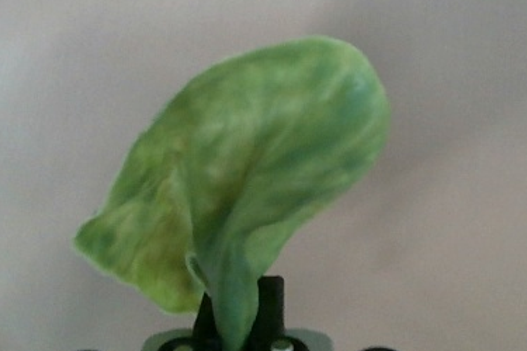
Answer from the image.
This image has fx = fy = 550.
The leaf near (249, 159) is approximately 4.9 cm in width.
Along the camera's viewing axis, the leaf near (249, 159) is 14.0 cm out.
The longest measurement of the leaf near (249, 159) is around 9.0 cm.
